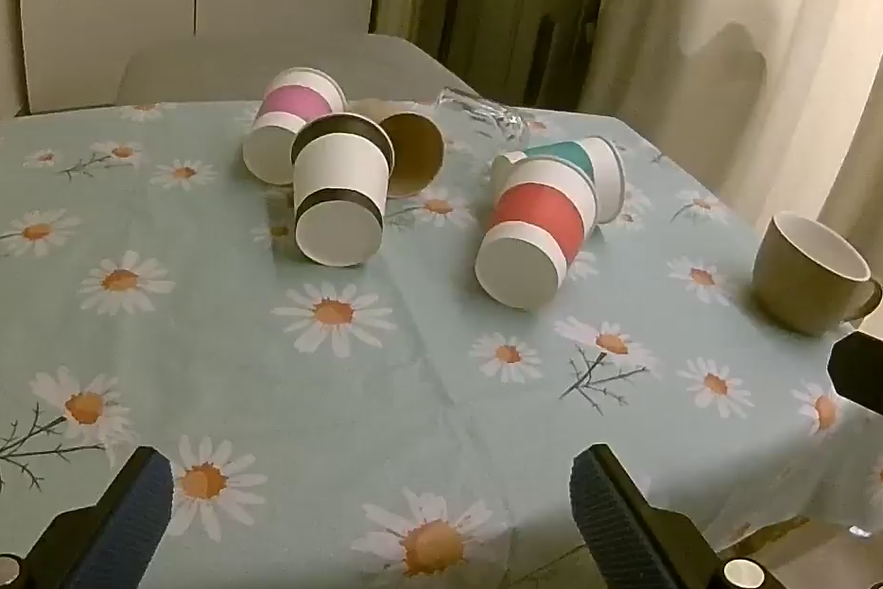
Sliding the red-banded cup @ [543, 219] toward the beige mug? Push it right or left, as the camera sees it? Answer: Right
With x increasing rightward in the image, would sorting the list [the beige mug, the red-banded cup] by descending x leave it unchanged? Answer: Yes
